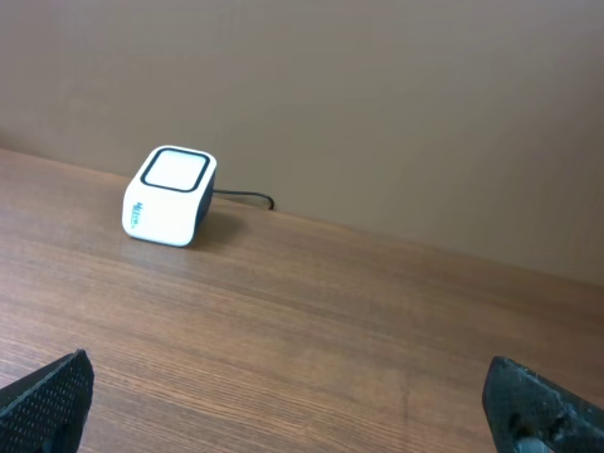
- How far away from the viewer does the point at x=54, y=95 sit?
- 62.5 centimeters
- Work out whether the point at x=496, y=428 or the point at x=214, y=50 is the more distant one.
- The point at x=214, y=50
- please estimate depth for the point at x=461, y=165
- 57.6 centimeters
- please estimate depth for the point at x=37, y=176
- 59.8 centimeters
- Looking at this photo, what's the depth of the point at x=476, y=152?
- 56.5 centimeters
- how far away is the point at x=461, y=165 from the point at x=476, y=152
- 2.5 centimeters
